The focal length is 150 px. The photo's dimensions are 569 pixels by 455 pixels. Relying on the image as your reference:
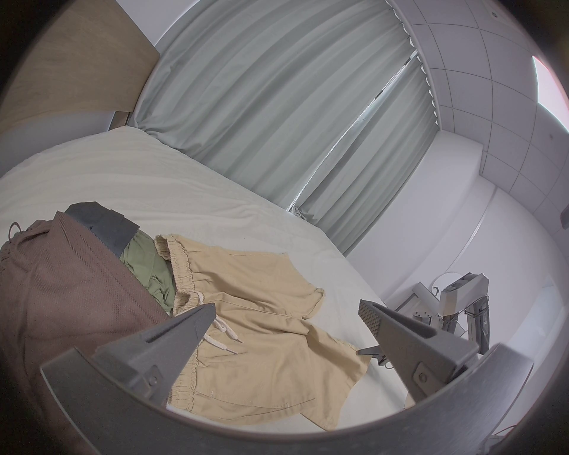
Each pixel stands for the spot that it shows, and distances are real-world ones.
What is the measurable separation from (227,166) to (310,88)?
83.8cm

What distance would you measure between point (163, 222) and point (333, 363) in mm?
549

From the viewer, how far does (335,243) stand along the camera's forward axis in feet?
6.51

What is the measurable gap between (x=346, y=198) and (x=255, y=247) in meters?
1.44

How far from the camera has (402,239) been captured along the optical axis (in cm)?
179.2

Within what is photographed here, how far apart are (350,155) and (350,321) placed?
1.35m

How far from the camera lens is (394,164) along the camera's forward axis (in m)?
1.56

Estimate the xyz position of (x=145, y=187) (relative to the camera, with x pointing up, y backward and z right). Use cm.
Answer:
(12.3, -35.7, -42.0)

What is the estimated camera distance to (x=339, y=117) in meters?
1.07

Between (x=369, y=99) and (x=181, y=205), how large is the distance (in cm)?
168.2

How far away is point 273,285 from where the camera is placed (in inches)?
16.68

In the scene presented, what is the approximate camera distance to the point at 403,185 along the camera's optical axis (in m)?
1.87

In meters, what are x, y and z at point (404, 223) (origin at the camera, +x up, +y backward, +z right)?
(0.060, -1.806, 1.674)

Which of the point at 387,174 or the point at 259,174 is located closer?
the point at 259,174

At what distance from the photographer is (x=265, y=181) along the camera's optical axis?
1.22 meters

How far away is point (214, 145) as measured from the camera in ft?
3.02

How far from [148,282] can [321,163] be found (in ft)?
4.57

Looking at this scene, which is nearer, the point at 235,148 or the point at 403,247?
the point at 235,148

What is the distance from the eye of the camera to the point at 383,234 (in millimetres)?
1965

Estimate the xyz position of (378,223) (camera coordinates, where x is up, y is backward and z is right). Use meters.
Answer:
(0.068, -2.045, 1.383)

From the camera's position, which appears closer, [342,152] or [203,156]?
[203,156]

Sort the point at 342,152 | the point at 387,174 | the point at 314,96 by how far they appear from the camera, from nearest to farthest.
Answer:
the point at 314,96 → the point at 342,152 → the point at 387,174

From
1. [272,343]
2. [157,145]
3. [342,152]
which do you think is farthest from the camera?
[342,152]
